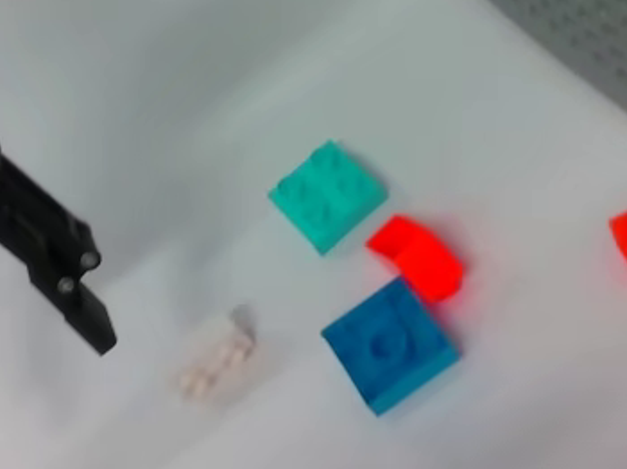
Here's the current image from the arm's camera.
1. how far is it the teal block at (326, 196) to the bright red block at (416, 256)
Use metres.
Best guess: 0.049 m.
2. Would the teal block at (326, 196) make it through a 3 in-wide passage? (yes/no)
yes
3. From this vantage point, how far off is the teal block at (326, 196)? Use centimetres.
Roughly 38.2 cm.
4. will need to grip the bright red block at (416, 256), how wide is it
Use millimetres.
17 mm
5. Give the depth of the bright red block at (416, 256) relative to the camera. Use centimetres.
I'd estimate 34.4 cm.
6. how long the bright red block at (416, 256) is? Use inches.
Approximately 1.3 in.
